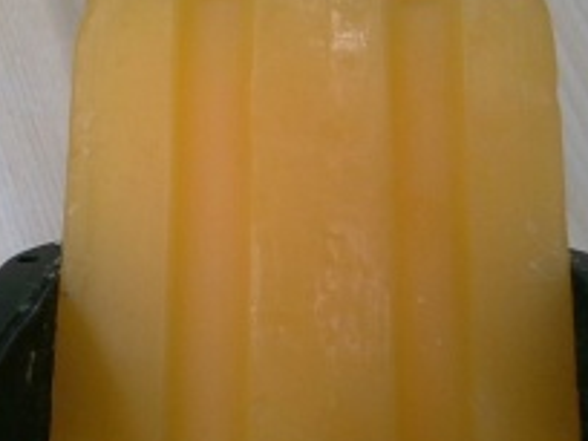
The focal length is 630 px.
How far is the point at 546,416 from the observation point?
0.081 metres

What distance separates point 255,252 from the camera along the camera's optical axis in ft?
0.258

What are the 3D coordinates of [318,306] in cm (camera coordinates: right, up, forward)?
(0.3, -1.1, 7.8)

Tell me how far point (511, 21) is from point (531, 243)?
0.031 metres

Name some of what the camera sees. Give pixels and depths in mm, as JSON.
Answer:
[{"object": "orange ribbed block", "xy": [312, 275], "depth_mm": 79}]

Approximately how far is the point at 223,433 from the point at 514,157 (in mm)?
52

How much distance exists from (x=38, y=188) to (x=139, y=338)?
134mm

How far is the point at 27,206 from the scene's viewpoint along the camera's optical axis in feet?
0.630

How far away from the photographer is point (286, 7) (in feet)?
0.279

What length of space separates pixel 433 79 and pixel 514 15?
1.5cm

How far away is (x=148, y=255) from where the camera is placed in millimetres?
79

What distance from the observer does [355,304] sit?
0.260 ft

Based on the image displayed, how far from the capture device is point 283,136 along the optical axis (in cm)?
8.2

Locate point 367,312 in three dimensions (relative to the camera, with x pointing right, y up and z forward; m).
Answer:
(0.009, -0.012, 0.079)

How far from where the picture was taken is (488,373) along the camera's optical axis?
0.080 m
